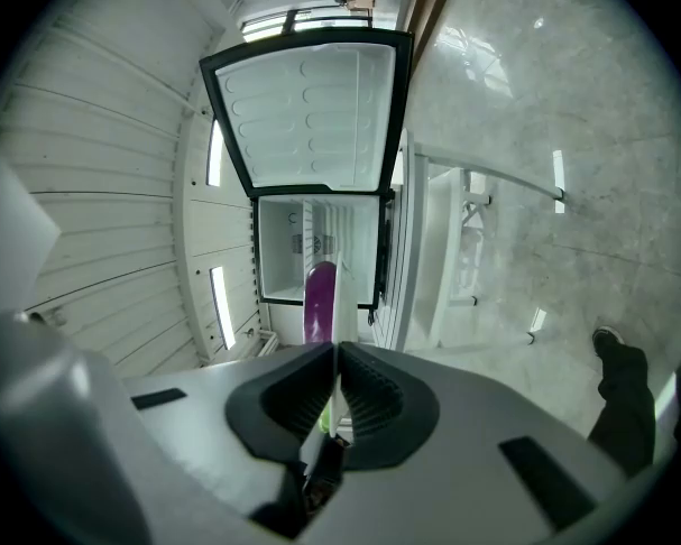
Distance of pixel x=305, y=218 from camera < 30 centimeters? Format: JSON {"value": false}
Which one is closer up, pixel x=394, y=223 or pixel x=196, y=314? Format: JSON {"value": "pixel x=394, y=223"}
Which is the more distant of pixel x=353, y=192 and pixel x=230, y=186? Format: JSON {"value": "pixel x=230, y=186"}
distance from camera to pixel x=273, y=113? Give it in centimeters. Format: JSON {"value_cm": 28.9}
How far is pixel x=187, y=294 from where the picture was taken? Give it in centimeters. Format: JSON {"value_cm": 165.2}
